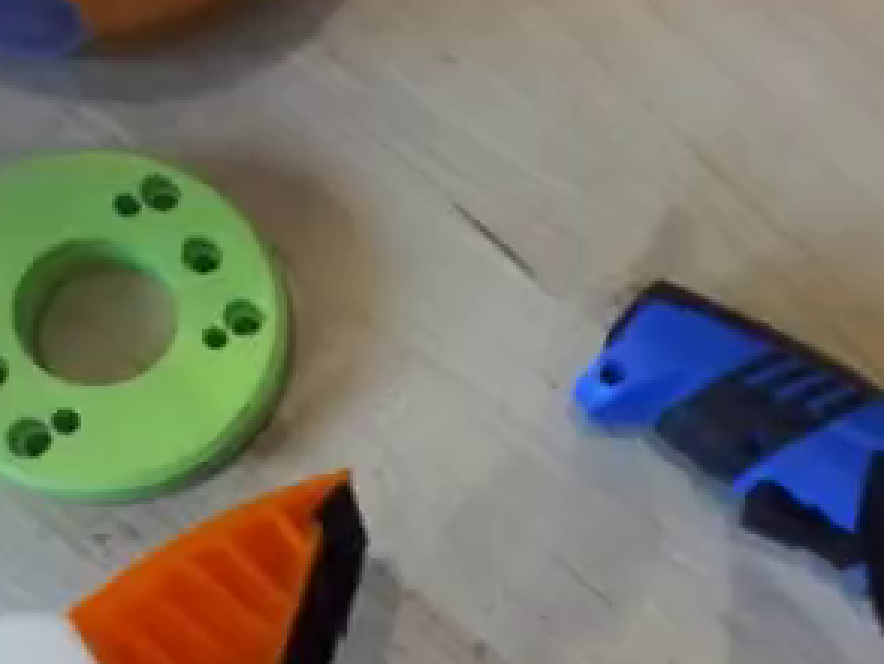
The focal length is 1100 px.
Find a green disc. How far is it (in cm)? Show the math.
Location: (95, 321)
Opposite edges: (93, 152), (93, 496)
Apparent size = 496 - 152 = 344 px
Physical size ≈ 9.1 cm
Distance from the camera = focal length × physical size / apparent size = 1100 × 9.1 / 344 = 29.1 cm
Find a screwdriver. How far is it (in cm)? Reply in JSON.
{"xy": [837, 460], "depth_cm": 27.7}
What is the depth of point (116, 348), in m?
0.289
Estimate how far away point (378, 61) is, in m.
0.334
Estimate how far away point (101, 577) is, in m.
0.278
